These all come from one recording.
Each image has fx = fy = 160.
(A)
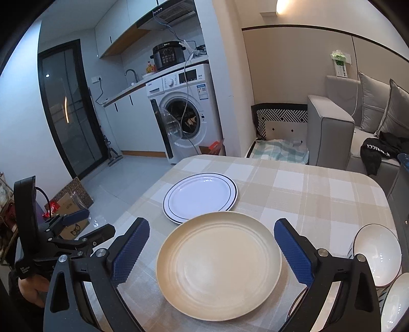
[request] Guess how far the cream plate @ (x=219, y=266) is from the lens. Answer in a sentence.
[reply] Seen from the camera, the cream plate @ (x=219, y=266) lies at a depth of 22.8 centimetres.
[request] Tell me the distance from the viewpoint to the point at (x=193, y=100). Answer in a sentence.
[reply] Looking through the camera, the point at (x=193, y=100) is about 101.7 centimetres away.
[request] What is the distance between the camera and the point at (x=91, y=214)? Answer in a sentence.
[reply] The image puts the point at (x=91, y=214) at a depth of 114.2 centimetres.
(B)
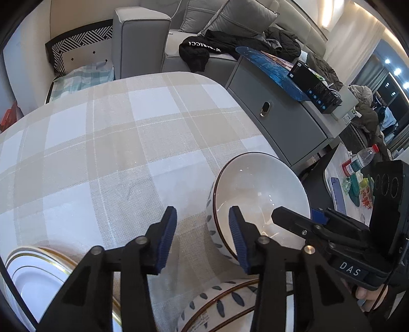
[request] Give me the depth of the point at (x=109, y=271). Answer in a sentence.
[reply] Relative to the camera, the point at (x=109, y=271) sits at a depth of 6.1 centimetres.
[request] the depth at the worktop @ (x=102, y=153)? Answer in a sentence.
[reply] Looking through the camera, the worktop @ (x=102, y=153) is about 16.8 centimetres away.
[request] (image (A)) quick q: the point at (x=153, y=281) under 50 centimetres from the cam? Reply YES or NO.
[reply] YES
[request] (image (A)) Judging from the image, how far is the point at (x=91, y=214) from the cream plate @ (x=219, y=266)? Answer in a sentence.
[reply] The 3D distance between the point at (x=91, y=214) and the cream plate @ (x=219, y=266) comes to 149.7 centimetres.
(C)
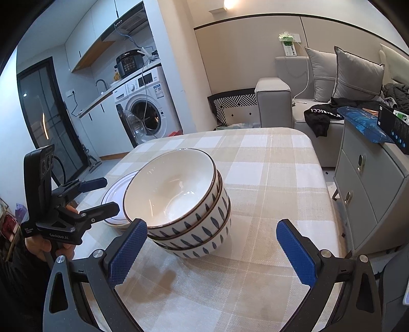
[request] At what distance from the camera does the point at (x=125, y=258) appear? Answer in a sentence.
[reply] The estimated depth of the point at (x=125, y=258) from the camera is 7.0 centimetres.
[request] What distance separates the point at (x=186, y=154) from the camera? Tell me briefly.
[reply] The depth at the point at (x=186, y=154) is 20.0 centimetres.
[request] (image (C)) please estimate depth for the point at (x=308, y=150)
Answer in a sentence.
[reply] The distance from the camera to the point at (x=308, y=150) is 33.4 centimetres.
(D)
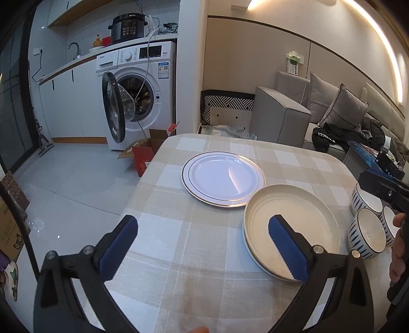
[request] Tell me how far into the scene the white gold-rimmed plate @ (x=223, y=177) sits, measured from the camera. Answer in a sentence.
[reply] The estimated depth of the white gold-rimmed plate @ (x=223, y=177) from the camera is 34.3 centimetres.
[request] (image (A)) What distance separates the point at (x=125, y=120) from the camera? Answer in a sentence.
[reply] The camera's distance to the point at (x=125, y=120) comes out to 170.1 centimetres.
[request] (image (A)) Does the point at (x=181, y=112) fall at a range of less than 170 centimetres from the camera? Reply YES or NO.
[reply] YES
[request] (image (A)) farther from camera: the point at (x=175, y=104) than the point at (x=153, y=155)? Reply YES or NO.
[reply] NO
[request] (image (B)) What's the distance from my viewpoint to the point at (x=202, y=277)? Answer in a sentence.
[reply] By my estimate, the point at (x=202, y=277) is 13.9 centimetres from the camera.
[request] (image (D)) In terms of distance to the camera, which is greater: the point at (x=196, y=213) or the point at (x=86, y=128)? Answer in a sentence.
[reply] Looking at the point at (x=196, y=213) and the point at (x=86, y=128), the one further back is the point at (x=86, y=128).
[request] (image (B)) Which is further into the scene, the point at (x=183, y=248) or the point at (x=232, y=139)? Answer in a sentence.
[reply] Checking the point at (x=183, y=248) against the point at (x=232, y=139), the farther from the camera turns out to be the point at (x=232, y=139).
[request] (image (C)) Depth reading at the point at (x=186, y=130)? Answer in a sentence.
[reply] The distance from the camera to the point at (x=186, y=130) is 125.4 centimetres.
